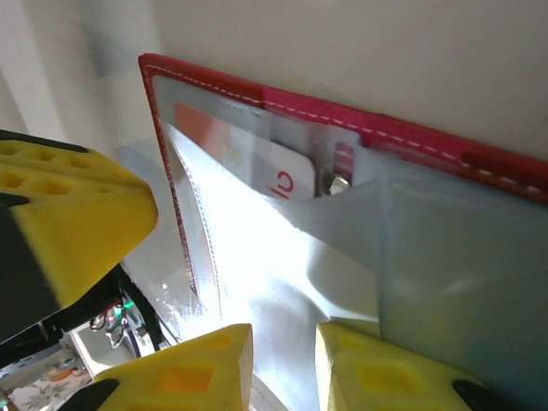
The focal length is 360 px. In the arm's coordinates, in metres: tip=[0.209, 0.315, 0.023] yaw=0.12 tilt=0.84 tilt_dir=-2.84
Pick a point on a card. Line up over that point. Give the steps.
Card: pixel (274, 169)
Spot straight below the gripper: (311, 321)
Gap right in the image ≈ -0.013 m
Gap up in the image ≈ 0.042 m
Image right, in the arm's axes = (cos(yaw), sin(yaw)) = (cos(0.12), sin(0.12)) = (0.993, 0.120)
Image up, in the arm's axes = (-sin(yaw), cos(yaw)) = (-0.120, 0.993)
Move = gap right * image right + gap up * image up = -0.013 * (0.993, 0.120) + 0.042 * (-0.120, 0.993) = (-0.018, 0.040) m
New position = tip + move = (0.209, 0.315) + (-0.018, 0.040) = (0.191, 0.355) m
Length of the move = sqrt((-0.018)^2 + 0.040^2) = 0.044 m
Lined up before moving (within 0.02 m)? 0.044 >= 0.02, so no
